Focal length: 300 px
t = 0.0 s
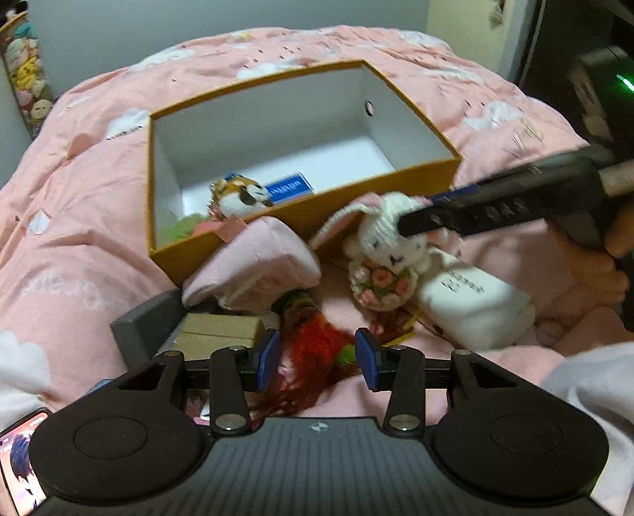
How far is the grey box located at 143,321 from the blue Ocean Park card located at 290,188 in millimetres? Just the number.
244
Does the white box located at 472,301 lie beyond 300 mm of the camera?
No
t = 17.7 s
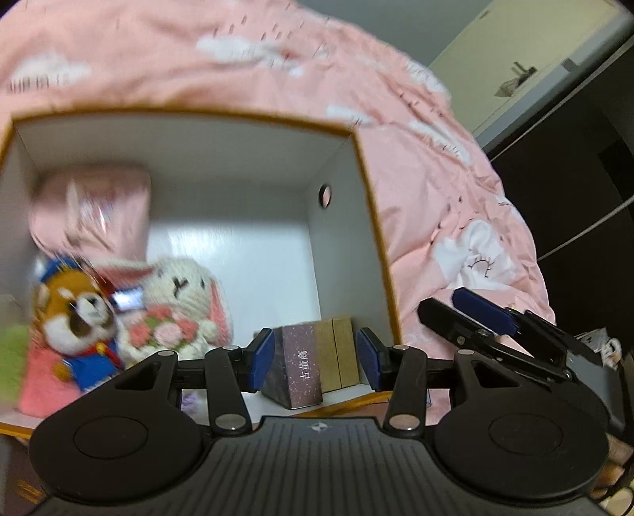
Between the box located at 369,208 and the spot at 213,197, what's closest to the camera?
box located at 369,208
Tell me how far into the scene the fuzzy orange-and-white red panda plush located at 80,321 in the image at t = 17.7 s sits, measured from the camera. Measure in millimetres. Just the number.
155
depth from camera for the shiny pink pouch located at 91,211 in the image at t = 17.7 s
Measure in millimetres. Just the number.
195
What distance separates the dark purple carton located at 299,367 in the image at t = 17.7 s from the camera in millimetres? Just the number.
187
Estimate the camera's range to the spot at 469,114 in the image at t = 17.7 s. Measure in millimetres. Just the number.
1876
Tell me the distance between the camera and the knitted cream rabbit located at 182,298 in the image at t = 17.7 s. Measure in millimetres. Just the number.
197
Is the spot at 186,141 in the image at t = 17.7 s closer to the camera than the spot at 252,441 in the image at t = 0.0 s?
No
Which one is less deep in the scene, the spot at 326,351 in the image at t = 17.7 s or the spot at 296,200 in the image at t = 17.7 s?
spot at 326,351 in the image at t = 17.7 s
